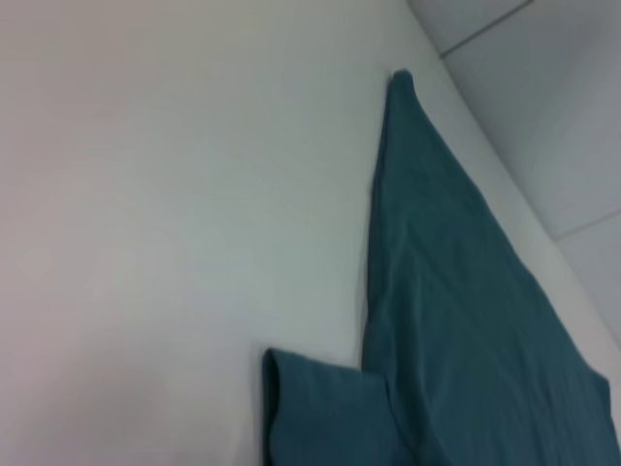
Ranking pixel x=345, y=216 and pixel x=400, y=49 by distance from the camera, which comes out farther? Pixel x=400, y=49 is further away.
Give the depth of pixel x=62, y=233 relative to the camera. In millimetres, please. About 180mm.
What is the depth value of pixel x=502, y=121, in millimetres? That's 942mm.
